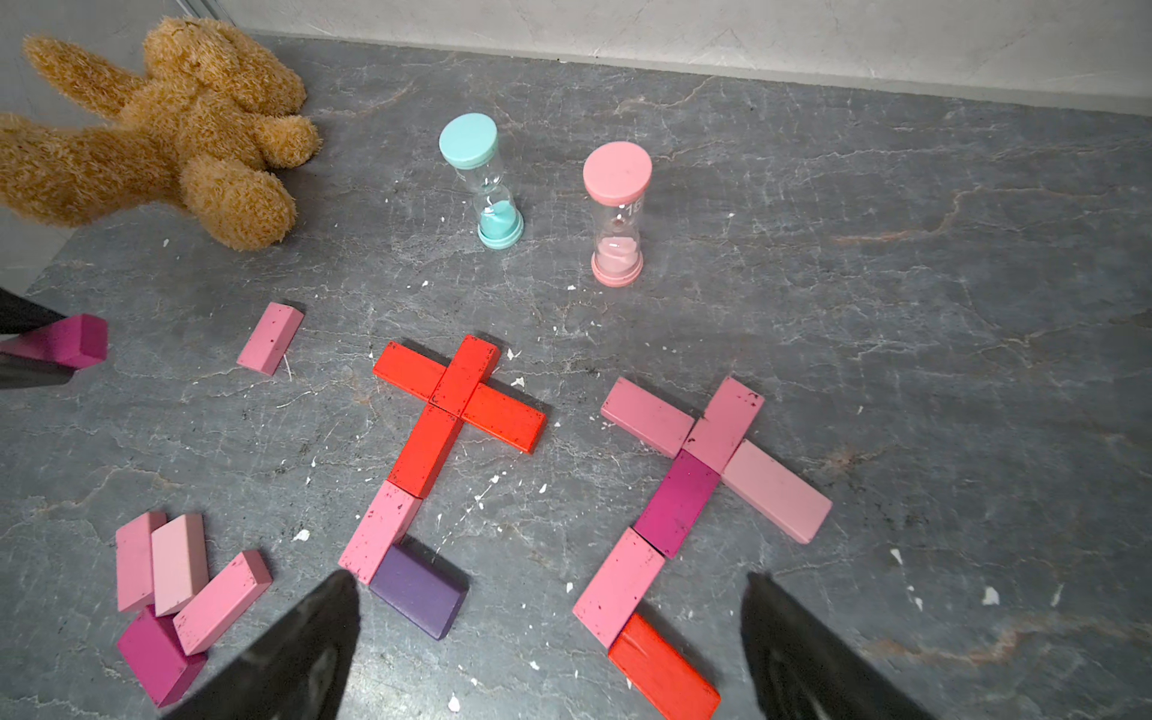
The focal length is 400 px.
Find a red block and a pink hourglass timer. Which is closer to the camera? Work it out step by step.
Red block: pixel (474, 363), depth ≈ 31.9 cm
Pink hourglass timer: pixel (618, 166), depth ≈ 26.0 cm
Compare the depths: 26.0 < 31.9
Closer: pink hourglass timer
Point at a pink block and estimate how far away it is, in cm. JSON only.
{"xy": [621, 581], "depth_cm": 25.1}
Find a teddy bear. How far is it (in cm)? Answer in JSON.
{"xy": [206, 126], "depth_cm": 41.1}
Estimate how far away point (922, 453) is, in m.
0.262
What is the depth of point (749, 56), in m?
0.419
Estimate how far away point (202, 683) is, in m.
0.281
